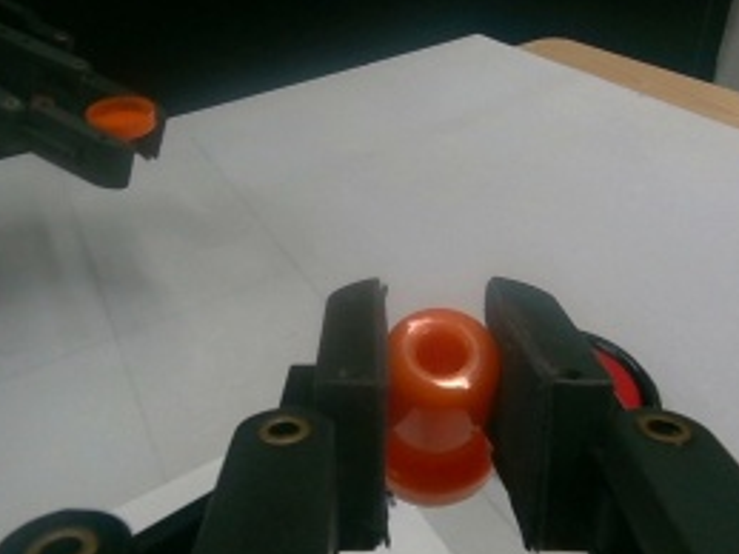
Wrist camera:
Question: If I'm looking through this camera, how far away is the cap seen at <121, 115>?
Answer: 25.7 cm

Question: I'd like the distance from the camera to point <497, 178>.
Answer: 37.2 cm

